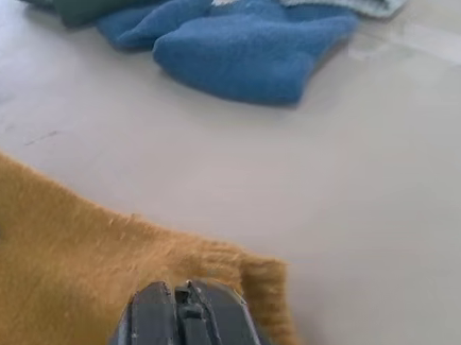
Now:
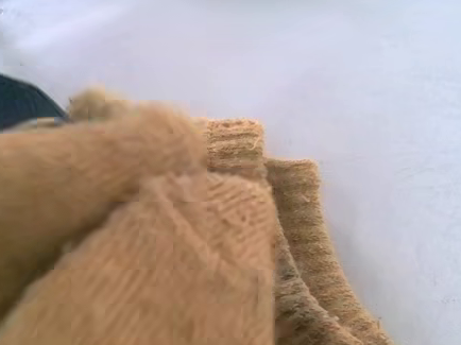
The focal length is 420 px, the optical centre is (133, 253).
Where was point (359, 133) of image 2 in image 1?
[330, 244]
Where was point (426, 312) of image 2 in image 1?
out of view
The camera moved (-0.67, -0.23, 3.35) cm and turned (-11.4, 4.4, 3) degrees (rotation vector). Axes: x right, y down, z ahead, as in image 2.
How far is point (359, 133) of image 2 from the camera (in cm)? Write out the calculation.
Same point in image 1: (330, 244)
Lens distortion: small
Without the rotation = (330, 244) rotated by (11.4, -4.4, -3) degrees = (294, 151)
Disparity in x = 294 − 359 = -65 px
Pixels from centre = 294 − 133 = 161 px
Depth = (focal length × move right − pixels from centre × move ahead) ÷ disparity = (420 × (-0.67) − 161 × 3.35) ÷ (-65) = (-281.4 − 539.35) ÷ (-65) = -820.75 ÷ (-65) = 12.6 cm
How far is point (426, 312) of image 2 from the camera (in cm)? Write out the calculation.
Same point in image 1: out of view, so can't triangulate
Depth by eye ≈ 10.1 cm
